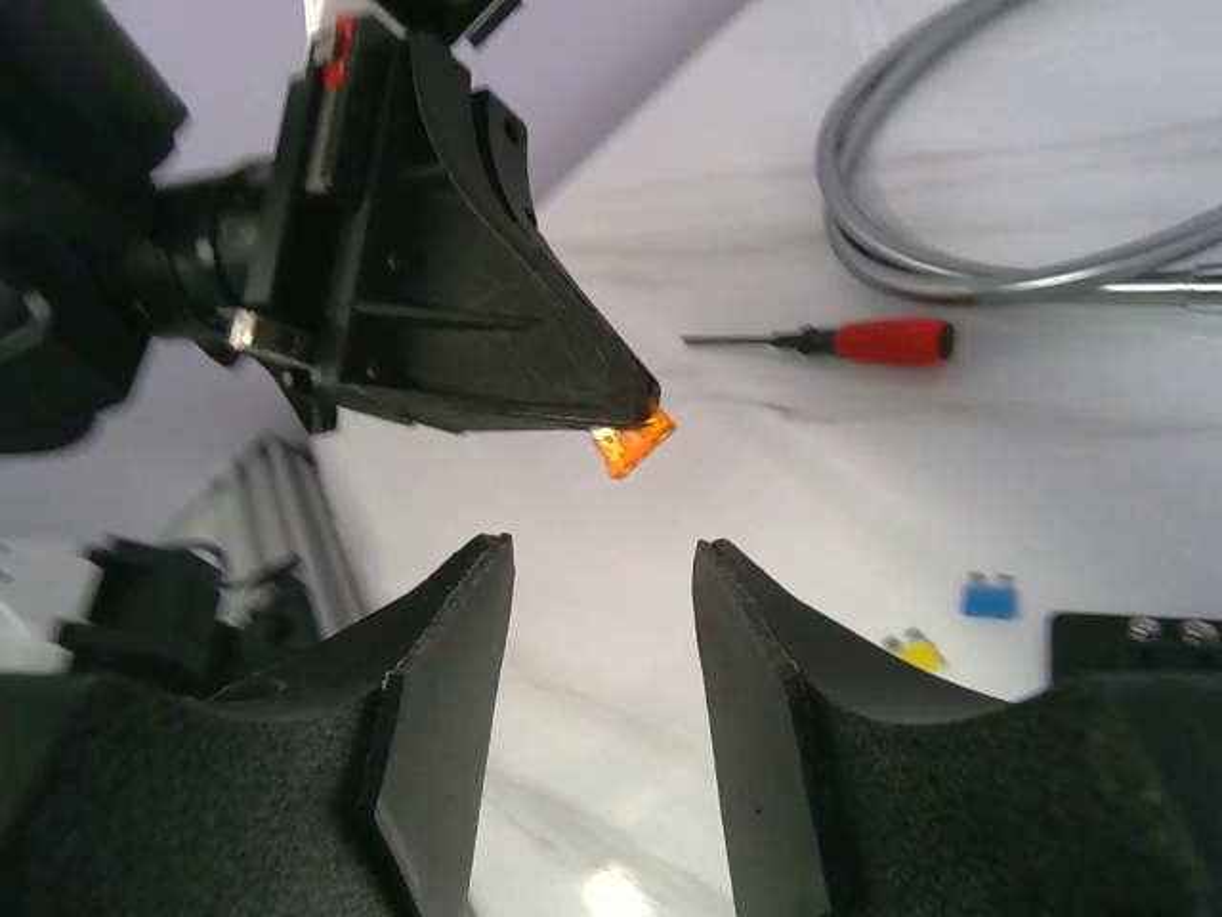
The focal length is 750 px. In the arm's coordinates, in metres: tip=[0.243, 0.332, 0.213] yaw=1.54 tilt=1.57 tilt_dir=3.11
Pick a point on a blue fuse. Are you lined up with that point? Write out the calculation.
Blue fuse: pixel (986, 597)
Spot straight below the gripper: (864, 802)
Offset right in the image: about 0.065 m
Offset up in the image: about 0.067 m
Image right, in the arm's axes = (cos(yaw), sin(yaw)) = (cos(1.54), sin(1.54)) = (0.031, 1.000)
Image up, in the arm's axes = (-sin(yaw), cos(yaw)) = (-1.000, 0.031)
Move = offset right * image right + offset up * image up = 0.065 * (0.031, 1.000) + 0.067 * (-1.000, 0.031) = (-0.065, 0.067) m
Target = tip + move = (0.243, 0.332) + (-0.065, 0.067) = (0.178, 0.399) m
Length of the move = sqrt((-0.065)^2 + 0.067^2) = 0.093 m
Lined up (within 0.02 m)? 0.093 >= 0.02, so no
